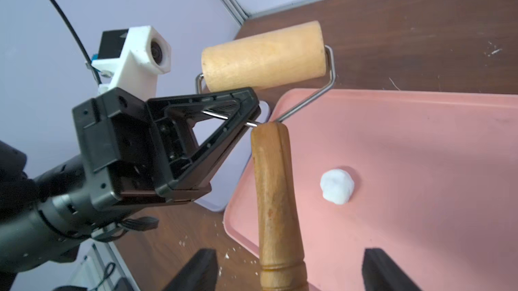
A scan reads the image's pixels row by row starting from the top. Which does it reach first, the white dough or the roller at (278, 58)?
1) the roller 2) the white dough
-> 1
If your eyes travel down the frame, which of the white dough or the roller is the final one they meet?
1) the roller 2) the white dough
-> 2
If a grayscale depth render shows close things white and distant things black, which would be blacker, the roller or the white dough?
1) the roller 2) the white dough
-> 2
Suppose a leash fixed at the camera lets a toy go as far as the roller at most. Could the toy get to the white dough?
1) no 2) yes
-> 1
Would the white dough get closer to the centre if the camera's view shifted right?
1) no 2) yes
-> 2
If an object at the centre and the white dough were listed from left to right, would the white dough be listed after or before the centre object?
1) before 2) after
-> 2
